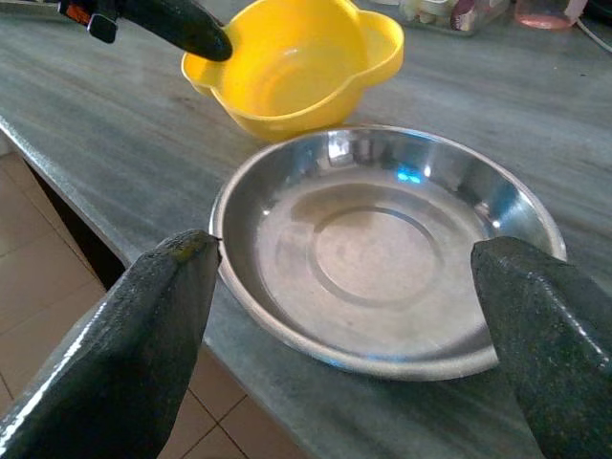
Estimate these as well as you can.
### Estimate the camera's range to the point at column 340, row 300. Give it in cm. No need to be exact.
It's roughly 18 cm from the lens.

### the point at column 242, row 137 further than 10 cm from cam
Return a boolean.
true

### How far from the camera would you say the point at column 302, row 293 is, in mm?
It's 177 mm away.

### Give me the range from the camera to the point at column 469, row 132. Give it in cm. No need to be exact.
Looks like 29 cm.

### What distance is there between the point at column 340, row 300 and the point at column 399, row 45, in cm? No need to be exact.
Close to 15 cm.

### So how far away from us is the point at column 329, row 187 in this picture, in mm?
Estimated at 226 mm.

